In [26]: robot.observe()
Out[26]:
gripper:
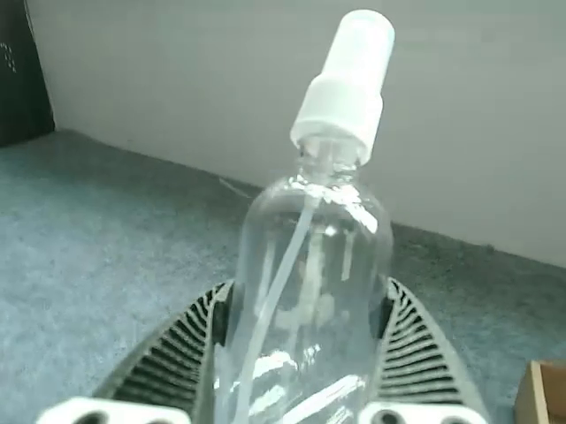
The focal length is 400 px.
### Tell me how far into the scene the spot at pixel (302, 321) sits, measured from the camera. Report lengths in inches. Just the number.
4.0

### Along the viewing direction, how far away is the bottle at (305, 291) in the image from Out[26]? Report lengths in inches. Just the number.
4.0

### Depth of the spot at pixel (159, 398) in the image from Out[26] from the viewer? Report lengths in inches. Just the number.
3.0

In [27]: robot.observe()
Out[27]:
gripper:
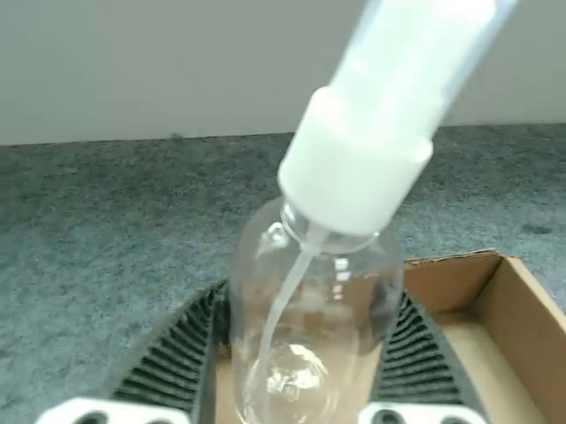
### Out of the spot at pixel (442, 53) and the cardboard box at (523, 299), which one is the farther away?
cardboard box at (523, 299)

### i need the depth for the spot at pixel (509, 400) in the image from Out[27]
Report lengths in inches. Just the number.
6.9

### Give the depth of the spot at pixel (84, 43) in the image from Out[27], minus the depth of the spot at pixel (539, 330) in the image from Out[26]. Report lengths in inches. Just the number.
-2.1

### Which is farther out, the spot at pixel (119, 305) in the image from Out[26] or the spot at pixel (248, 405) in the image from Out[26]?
spot at pixel (119, 305) in the image from Out[26]

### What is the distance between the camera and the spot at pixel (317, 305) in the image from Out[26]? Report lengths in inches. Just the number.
4.0

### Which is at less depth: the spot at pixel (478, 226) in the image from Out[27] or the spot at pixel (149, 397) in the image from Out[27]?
spot at pixel (149, 397) in the image from Out[27]

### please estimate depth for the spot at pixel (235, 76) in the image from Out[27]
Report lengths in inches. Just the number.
12.0

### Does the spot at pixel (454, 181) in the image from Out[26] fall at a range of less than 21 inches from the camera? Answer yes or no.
yes

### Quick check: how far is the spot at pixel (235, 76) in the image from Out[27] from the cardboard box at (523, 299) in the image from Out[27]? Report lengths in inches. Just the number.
9.5

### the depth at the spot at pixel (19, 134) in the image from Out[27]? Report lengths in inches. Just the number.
12.5

